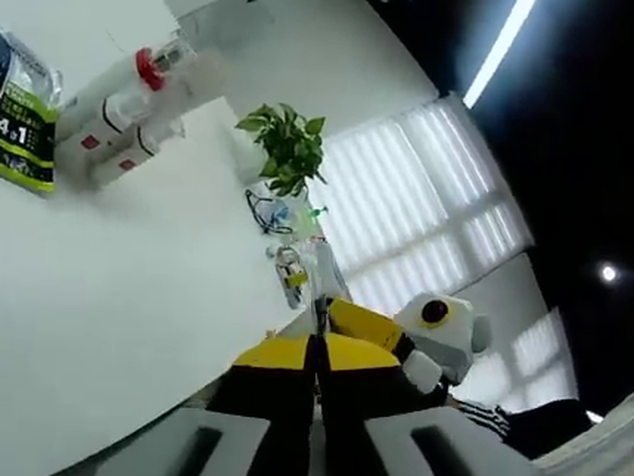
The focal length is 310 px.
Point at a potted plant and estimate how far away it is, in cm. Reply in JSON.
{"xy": [288, 136], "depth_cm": 111.6}
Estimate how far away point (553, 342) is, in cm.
215.6
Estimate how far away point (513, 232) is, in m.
2.484
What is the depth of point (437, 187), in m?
2.618
